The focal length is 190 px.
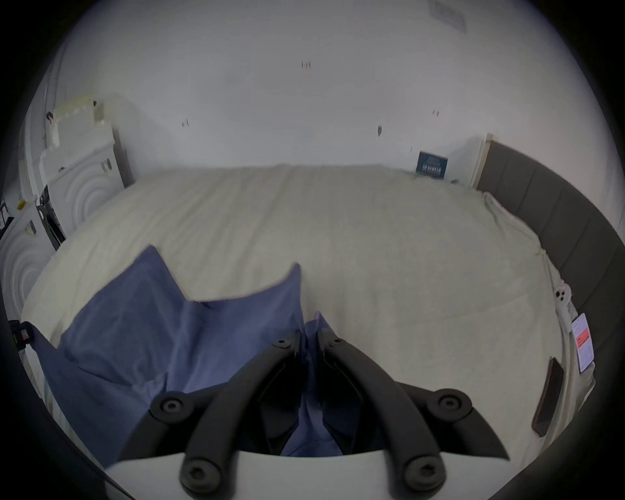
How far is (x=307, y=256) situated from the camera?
0.985ft

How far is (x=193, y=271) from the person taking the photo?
265mm

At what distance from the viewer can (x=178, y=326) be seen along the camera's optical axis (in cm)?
18.4

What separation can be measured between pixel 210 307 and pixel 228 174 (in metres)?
0.617

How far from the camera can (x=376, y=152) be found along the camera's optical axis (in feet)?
2.457

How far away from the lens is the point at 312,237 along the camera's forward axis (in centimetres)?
34.0

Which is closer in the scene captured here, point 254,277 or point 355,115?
point 254,277

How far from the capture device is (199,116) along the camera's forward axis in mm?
643

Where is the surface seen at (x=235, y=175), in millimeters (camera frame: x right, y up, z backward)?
(-297, 289, -637)

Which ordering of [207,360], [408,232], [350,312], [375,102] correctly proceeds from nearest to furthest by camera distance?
[207,360] → [350,312] → [408,232] → [375,102]

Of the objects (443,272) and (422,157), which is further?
(422,157)

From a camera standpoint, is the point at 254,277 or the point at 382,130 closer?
the point at 254,277

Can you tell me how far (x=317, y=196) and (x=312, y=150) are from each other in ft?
1.412

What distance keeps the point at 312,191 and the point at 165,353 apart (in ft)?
1.575

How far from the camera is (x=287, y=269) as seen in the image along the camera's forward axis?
279mm

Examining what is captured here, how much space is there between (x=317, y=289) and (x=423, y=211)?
376mm

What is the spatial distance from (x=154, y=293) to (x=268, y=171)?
0.587 metres

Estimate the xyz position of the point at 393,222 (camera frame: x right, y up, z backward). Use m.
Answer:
(0.179, 0.063, -0.384)

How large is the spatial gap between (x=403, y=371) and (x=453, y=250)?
277 millimetres

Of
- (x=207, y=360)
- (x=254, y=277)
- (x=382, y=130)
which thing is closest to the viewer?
(x=207, y=360)

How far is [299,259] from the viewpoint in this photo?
0.970 feet

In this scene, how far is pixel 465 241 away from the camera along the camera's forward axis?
33.7 cm

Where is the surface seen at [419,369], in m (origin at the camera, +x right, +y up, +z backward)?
(0.125, -0.140, -0.165)
